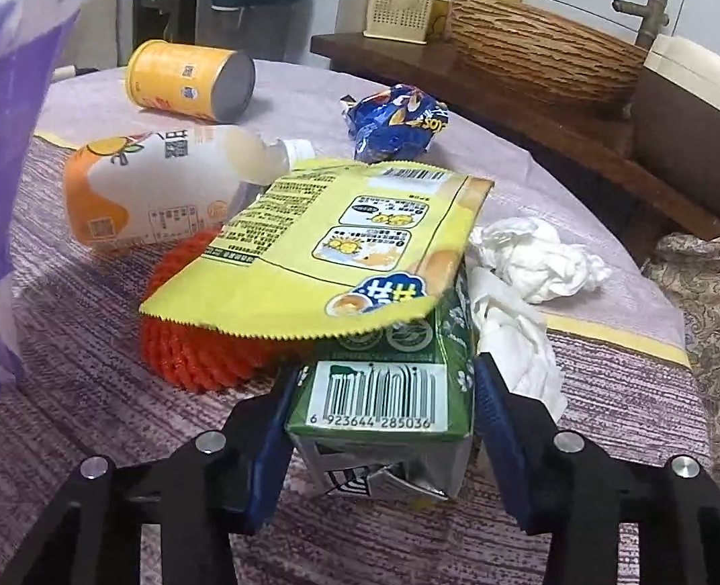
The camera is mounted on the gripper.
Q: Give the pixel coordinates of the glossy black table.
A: Not in the image
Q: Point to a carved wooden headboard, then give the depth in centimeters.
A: Not in view
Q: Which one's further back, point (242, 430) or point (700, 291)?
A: Point (700, 291)
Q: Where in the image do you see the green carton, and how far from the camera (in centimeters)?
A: (372, 399), 9.6 centimetres
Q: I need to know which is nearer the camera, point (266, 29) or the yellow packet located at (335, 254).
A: The yellow packet located at (335, 254)
